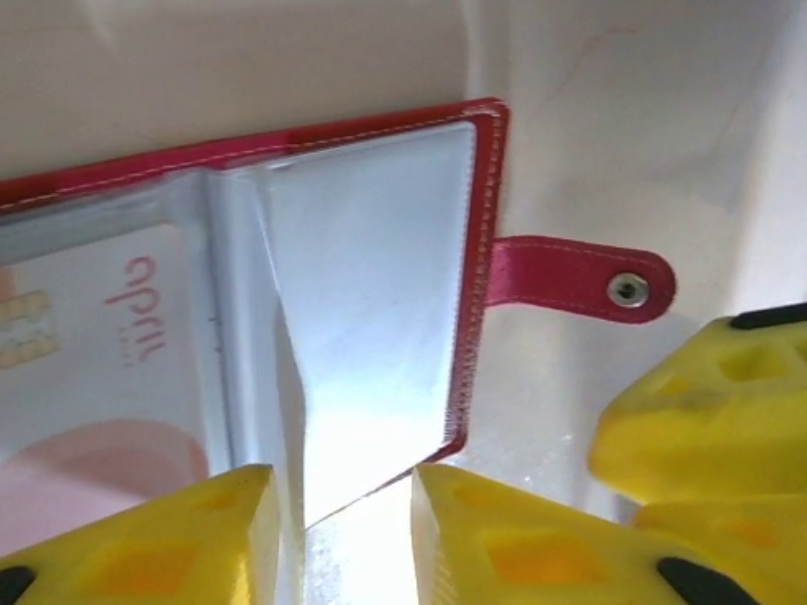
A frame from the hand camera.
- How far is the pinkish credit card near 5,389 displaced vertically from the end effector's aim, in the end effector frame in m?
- up 0.010 meters
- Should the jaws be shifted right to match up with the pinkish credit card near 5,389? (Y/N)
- N
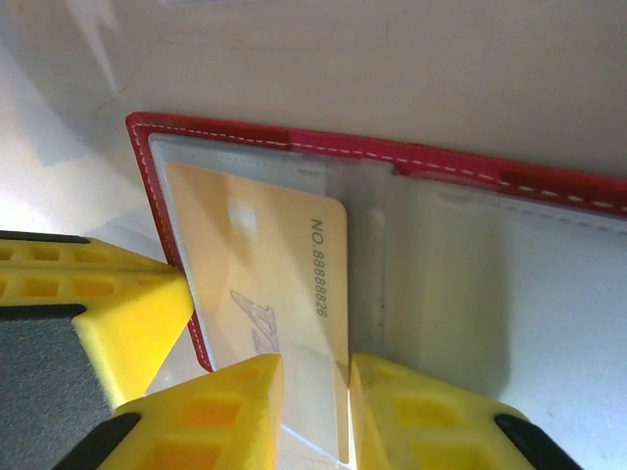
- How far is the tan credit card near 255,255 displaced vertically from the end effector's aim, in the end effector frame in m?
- up 0.026 meters
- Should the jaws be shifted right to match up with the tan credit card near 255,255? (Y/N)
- N
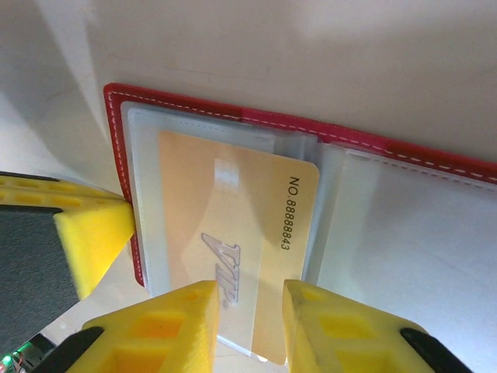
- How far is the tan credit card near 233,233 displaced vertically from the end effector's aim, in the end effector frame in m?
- up 0.012 meters
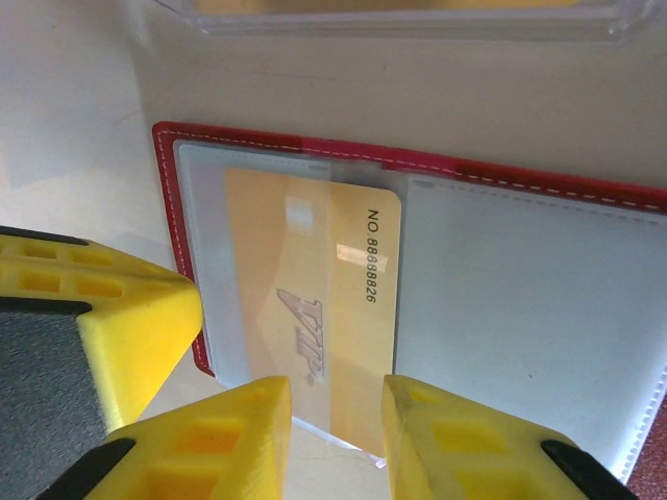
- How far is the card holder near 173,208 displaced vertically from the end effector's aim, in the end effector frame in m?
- up 0.019 meters
